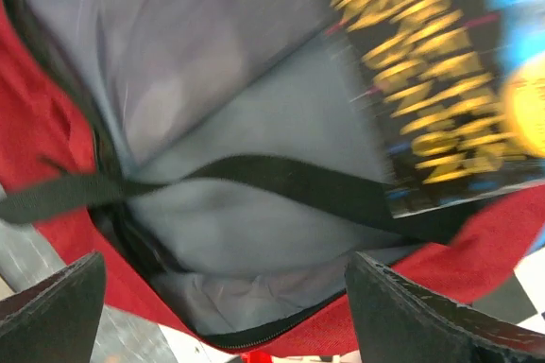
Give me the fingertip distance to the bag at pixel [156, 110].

13.9 cm

